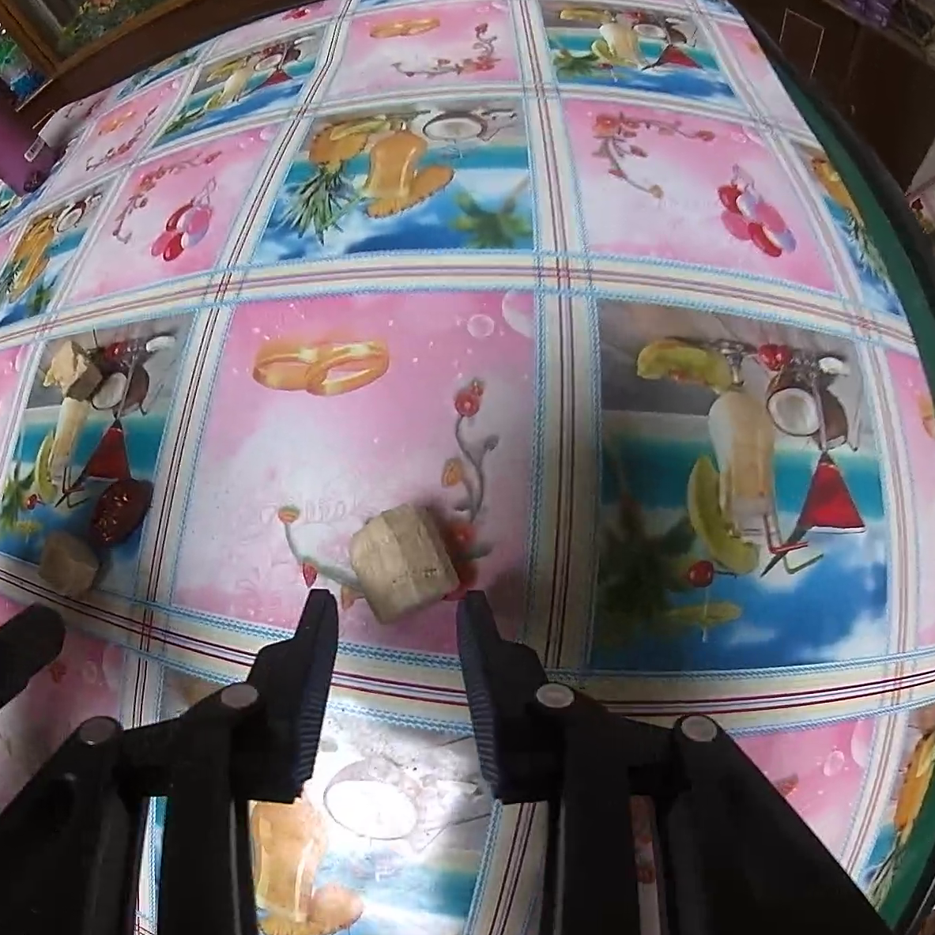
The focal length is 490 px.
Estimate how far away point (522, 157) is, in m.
0.186
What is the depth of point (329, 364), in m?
0.174
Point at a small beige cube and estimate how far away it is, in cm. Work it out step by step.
Position in the image: (404, 569)
Opposite edges: (378, 515), (421, 607)
Apparent span = √((421 − 378)² + (607 − 515)²) = 102 px
Physical span ≈ 2.7 cm
Depth = focal length × physical span ÷ apparent span = 490 × 2.7 ÷ 102 = 13.0 cm
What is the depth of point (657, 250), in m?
0.158
